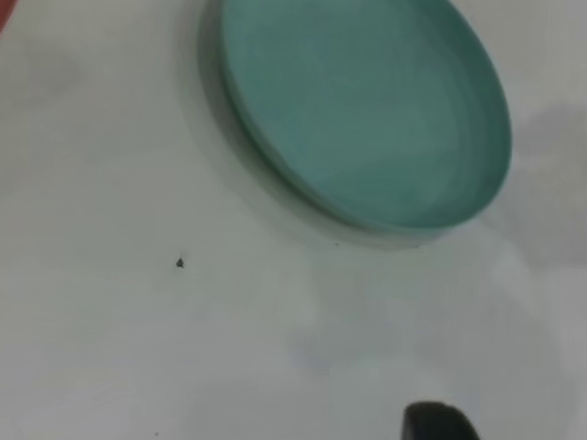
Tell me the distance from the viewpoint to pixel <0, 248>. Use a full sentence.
In this image, the depth of pixel <0, 248> is roughly 0.402 m.
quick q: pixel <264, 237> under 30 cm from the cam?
Nope
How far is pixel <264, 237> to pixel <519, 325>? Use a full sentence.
Measured in 3D, the distance from pixel <264, 237> to pixel <519, 325> is 0.164 m.
